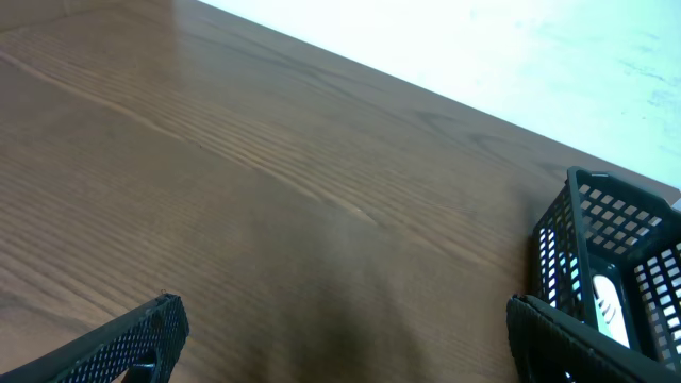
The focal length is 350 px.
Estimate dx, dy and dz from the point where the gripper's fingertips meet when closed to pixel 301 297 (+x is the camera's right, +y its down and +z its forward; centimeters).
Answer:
(-3.2, 5.0, 17.8)

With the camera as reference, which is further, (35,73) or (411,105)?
(411,105)

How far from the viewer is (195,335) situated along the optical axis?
23.4cm

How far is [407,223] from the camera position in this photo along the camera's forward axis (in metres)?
0.358

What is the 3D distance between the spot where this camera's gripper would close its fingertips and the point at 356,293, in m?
0.199

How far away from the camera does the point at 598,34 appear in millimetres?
460

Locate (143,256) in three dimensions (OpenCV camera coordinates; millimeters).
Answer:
(-154, 50, 264)

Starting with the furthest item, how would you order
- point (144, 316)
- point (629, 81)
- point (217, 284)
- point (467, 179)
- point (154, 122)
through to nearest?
point (629, 81)
point (467, 179)
point (154, 122)
point (217, 284)
point (144, 316)

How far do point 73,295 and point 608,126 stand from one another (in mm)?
685

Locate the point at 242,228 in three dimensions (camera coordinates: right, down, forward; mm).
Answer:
(-89, 32, 305)

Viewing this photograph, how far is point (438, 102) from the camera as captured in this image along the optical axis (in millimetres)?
567

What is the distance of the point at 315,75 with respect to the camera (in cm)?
53.3

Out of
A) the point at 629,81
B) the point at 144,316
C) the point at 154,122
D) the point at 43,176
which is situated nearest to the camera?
the point at 144,316

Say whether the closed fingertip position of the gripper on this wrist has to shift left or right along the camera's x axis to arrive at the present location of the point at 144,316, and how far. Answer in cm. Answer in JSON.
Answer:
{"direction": "left", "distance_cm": 4.5}

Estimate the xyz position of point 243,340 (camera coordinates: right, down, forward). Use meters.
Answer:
(-0.070, 0.104, 0.240)

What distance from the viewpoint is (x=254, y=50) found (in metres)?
0.544

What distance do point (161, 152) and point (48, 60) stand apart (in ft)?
0.695

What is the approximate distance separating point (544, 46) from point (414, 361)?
18.49 inches

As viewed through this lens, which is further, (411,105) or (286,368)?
(411,105)

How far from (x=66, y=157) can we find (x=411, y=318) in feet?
1.107

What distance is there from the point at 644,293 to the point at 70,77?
0.654m

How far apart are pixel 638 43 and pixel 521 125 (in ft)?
0.572

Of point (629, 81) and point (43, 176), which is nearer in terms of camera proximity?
point (43, 176)

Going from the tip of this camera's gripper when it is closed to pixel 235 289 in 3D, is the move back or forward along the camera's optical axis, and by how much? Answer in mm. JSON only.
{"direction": "forward", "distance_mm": 169}

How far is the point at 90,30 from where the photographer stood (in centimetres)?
47.3

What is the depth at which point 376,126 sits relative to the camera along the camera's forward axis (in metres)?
0.473

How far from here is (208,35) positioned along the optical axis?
0.542 metres
